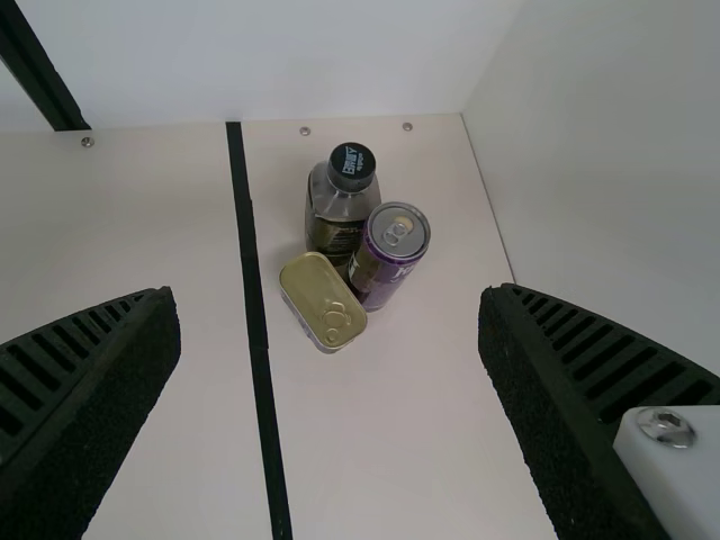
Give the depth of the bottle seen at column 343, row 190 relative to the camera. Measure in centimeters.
I'd say 37.8 centimeters.
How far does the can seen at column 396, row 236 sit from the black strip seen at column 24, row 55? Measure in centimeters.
Somewhere around 39.9 centimeters.
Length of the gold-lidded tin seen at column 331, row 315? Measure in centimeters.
I'd put the gold-lidded tin seen at column 331, row 315 at 10.0 centimeters.
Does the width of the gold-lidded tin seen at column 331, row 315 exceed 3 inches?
No
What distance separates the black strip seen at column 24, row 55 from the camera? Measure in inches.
Maybe 16.6 inches.
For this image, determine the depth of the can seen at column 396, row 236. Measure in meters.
Its depth is about 0.366 meters.
